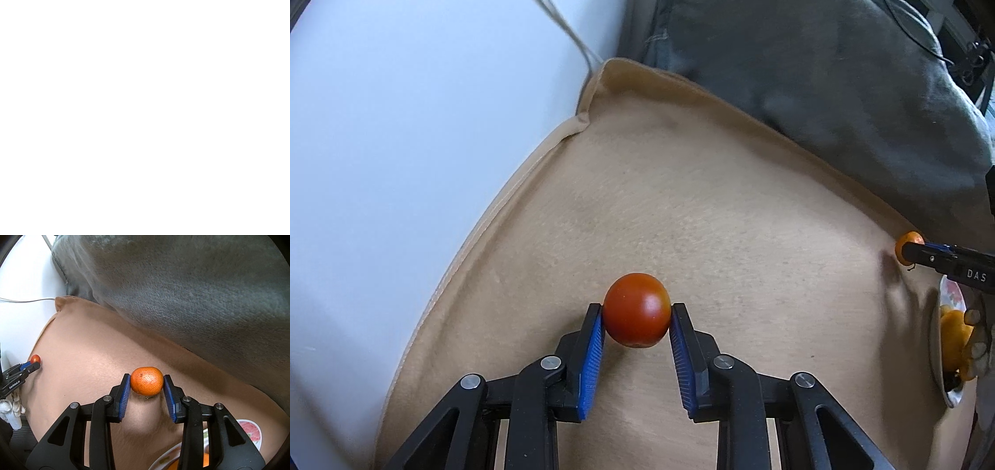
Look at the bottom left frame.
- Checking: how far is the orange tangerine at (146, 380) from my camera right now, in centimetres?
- Around 10.3cm.
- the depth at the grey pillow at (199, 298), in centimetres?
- Looks like 5.9cm.
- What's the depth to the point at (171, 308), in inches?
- Approximately 3.2in.
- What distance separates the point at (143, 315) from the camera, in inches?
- About 4.2in.
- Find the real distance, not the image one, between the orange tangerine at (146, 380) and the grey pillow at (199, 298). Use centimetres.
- roughly 8.3cm
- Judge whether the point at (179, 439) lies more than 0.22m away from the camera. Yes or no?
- no
